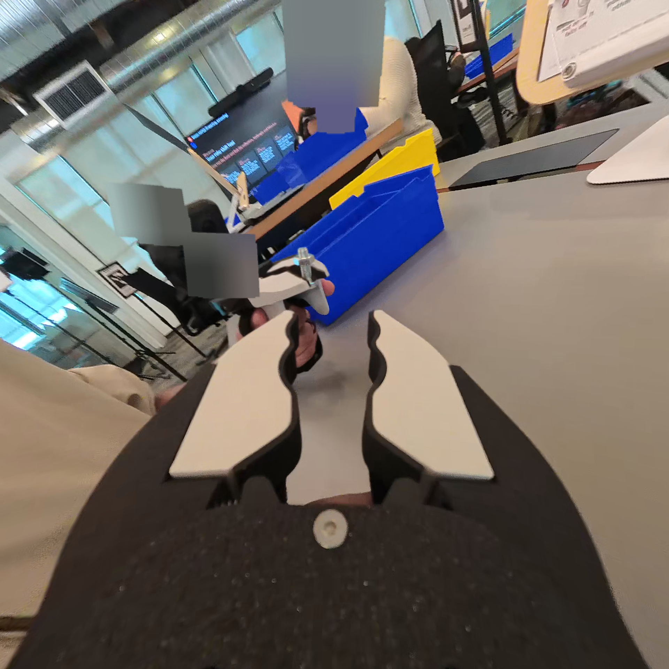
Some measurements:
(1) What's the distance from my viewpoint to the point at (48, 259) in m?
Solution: 3.65
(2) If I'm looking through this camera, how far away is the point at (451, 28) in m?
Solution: 4.39
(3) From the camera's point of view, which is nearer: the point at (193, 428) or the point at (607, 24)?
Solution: point at (193, 428)
